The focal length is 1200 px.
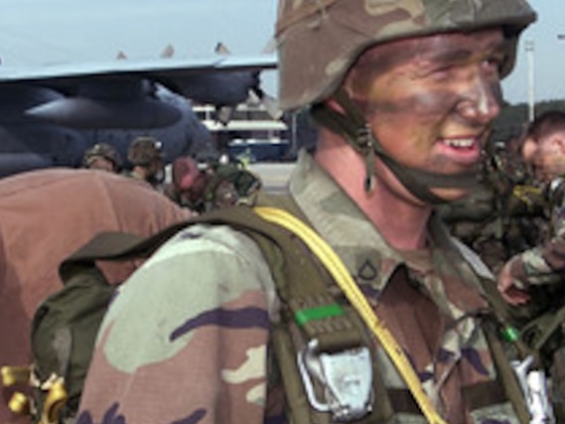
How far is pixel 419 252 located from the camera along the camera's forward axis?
204 centimetres

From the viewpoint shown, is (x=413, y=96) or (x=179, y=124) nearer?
(x=413, y=96)

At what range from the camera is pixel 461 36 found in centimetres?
195

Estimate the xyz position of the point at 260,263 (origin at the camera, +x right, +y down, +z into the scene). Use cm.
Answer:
(-3, 7, 170)

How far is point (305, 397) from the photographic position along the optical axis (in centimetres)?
159

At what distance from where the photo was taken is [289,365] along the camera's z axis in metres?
1.61

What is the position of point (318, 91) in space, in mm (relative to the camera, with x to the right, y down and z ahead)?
(58, -197, 1982)

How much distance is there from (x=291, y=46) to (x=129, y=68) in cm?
2189

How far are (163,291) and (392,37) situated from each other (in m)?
0.59

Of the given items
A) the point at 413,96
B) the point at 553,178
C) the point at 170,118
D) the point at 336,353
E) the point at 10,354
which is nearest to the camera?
the point at 336,353

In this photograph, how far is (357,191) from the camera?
1.99 metres

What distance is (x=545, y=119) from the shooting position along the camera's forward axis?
7.18 meters

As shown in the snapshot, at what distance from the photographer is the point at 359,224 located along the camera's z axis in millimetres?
1952

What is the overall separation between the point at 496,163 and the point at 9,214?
5941 millimetres

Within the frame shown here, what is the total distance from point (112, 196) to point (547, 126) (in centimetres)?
493

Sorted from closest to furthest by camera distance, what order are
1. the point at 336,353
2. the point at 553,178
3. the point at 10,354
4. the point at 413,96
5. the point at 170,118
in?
the point at 336,353
the point at 413,96
the point at 10,354
the point at 553,178
the point at 170,118

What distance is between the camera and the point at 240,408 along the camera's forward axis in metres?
1.57

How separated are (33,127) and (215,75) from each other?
4.07m

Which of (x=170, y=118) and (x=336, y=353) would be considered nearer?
(x=336, y=353)

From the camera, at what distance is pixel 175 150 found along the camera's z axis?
84.6ft

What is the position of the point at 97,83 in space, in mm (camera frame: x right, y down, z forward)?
(-3736, -2593, 24189)

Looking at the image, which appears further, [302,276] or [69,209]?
[69,209]

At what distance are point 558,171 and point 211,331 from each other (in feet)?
18.7
